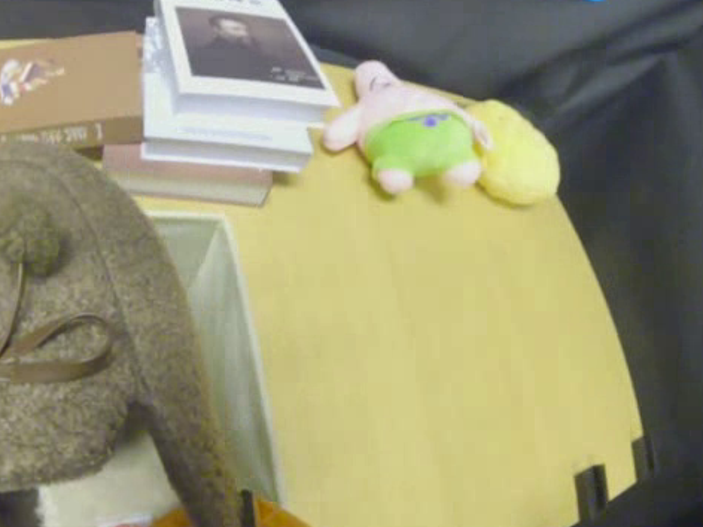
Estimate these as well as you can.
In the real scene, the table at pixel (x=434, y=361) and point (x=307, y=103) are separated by 13 in, point to point.
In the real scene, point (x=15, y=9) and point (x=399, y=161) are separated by 27 in, point to point.
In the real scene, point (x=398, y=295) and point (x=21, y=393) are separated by 18 in, point to point.
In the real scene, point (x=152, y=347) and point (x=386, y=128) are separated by 20 in, point to point.
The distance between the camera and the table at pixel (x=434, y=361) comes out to 20 in.
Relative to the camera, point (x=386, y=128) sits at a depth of 23 in.
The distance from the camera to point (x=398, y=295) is 21 in.
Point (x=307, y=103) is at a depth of 19 in.
